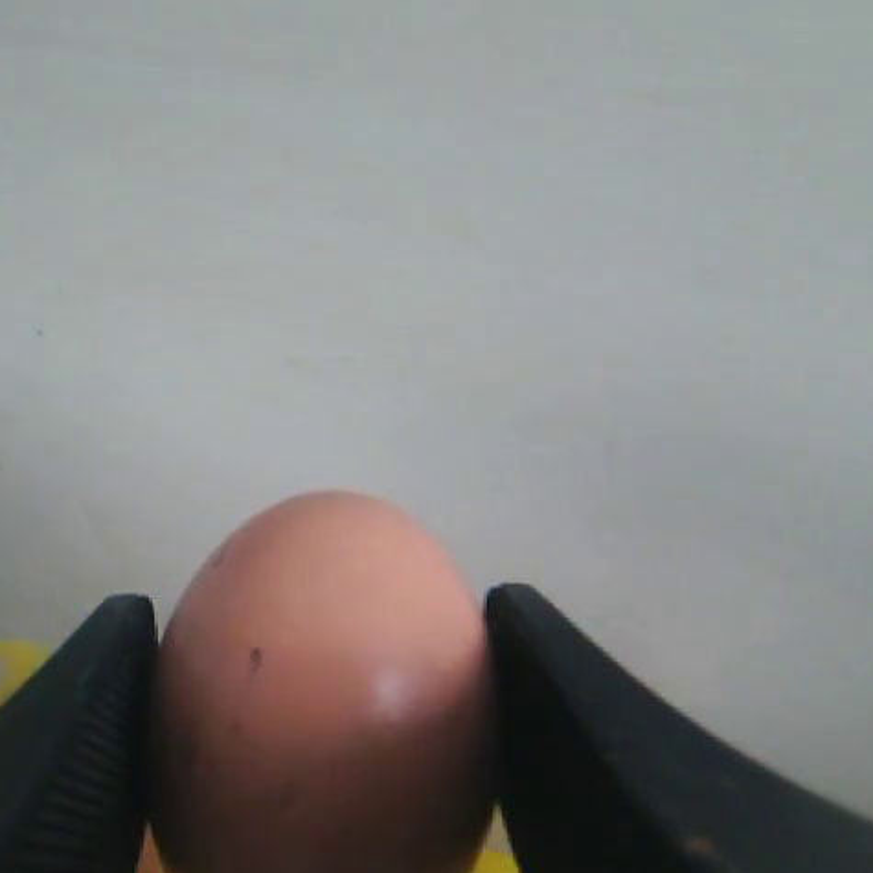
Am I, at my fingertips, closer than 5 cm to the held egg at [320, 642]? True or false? True
